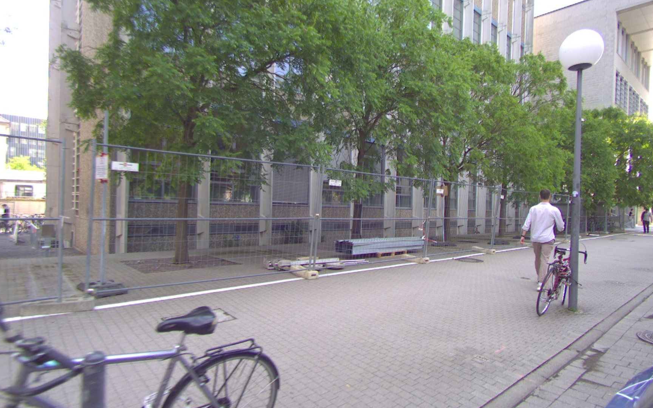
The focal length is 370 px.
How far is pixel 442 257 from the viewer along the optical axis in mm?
9971

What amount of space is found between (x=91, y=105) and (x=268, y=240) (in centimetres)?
975

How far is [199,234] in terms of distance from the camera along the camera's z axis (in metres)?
14.0

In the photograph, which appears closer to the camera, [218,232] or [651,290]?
[651,290]

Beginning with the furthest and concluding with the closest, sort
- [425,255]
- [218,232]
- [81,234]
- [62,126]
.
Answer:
[62,126] → [81,234] → [218,232] → [425,255]

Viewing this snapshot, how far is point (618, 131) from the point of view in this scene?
23614 mm

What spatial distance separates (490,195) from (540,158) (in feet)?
56.0

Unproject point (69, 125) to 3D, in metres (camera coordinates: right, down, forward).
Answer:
(-11.94, -3.49, 17.52)

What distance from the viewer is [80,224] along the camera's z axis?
16.2 meters

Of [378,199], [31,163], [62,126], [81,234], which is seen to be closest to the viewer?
[31,163]

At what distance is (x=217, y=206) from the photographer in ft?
47.6

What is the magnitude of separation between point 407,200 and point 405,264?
15.1 m

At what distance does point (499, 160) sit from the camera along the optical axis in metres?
13.8

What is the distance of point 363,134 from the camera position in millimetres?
11585

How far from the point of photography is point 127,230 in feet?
41.1

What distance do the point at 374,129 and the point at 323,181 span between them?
3064 mm

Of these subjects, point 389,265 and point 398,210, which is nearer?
point 389,265

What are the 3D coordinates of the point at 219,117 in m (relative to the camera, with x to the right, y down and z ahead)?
(-1.78, -1.38, 6.26)

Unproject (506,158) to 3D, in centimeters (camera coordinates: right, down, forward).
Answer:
(622, -149, 1290)

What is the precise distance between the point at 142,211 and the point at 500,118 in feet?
42.1

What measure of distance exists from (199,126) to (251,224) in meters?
9.88

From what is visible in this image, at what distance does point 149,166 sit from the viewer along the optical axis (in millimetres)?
6563

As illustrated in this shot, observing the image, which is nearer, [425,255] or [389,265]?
[389,265]
